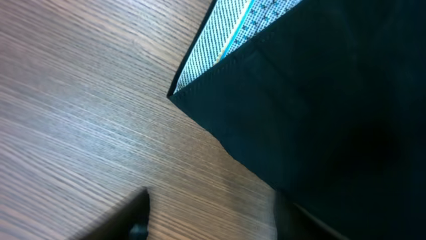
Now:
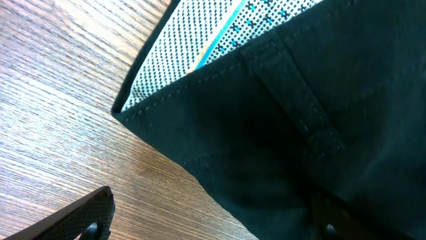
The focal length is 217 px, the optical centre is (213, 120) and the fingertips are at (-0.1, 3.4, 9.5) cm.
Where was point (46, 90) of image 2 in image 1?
[128, 90]
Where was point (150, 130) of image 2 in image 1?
[188, 106]
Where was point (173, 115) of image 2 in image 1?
[201, 96]
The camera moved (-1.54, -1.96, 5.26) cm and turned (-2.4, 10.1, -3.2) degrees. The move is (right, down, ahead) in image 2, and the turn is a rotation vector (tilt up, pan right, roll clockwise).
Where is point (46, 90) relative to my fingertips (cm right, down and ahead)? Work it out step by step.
In image 1: (128, 90)
Lens distortion: small
Corrected for the turn = (128, 90) rotated by (2.4, -10.1, 3.2) degrees = (82, 71)
Shift in x = 82 - 46 = 36 px
Pixels from centre = 82 - 213 = -131 px
Depth = (focal length × move right - pixels from centre × move ahead) / shift = (217 × (-1.54) - (-131) × 5.26) / 36 = (-334.18 - (-689.06)) / 36 = 354.88 / 36 = 9.9 cm
Right of the camera = (x - centre x) × depth / focal length = (46 - 213) × 9.9 / 217 = -7.6 cm
Down from the camera = (y - centre y) × depth / focal length = (90 - 120) × 9.9 / 217 = -1.4 cm
Offset = (right, down, depth) - fingertips = (-7.6, -1.4, 9.9) - (-0.1, 3.4, 9.5) = (-7.5, -4.8, 0.4) cm
Would closing now pinch that exact spot? no
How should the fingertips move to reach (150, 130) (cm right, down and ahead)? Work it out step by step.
In image 1: (188, 106)
Lens distortion: small
Corrected for the turn = (188, 106) rotated by (2.4, -10.1, 3.2) degrees = (149, 94)
Shift in y = 94 - 130 = -36 px
Pixels from centre = 94 - 120 = -26 px
Depth = (focal length × move down - pixels from centre × move ahead) / shift = (217 × (-1.96) - (-26) × 5.26) / (-36) = (-425.32 - (-136.76)) / (-36) = -288.56 / (-36) = 8.0 cm
Right of the camera = (x - centre x) × depth / focal length = (150 - 213) × 8.0 / 217 = -2.3 cm
Down from the camera = (y - centre y) × depth / focal length = (130 - 120) × 8.0 / 217 = 0.4 cm
Offset = (right, down, depth) - fingertips = (-2.3, 0.4, 8.0) - (-0.1, 3.4, 9.5) = (-2.2, -3.0, -1.5) cm
Would closing now pinch that exact spot? no
